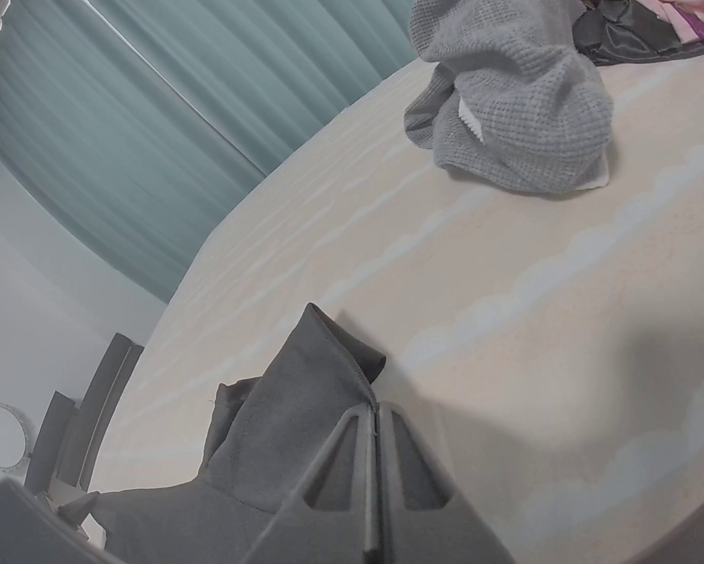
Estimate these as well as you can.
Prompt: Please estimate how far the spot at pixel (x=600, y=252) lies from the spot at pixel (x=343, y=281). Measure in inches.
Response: 6.1in

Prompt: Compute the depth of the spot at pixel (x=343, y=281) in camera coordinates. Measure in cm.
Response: The spot at pixel (x=343, y=281) sits about 19.3cm away.

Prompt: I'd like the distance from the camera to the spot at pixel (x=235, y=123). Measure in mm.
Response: It's about 1207mm away.

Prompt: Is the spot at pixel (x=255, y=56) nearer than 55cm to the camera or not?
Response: nope

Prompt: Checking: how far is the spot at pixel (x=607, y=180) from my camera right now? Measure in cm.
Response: Roughly 8.9cm from the viewpoint.

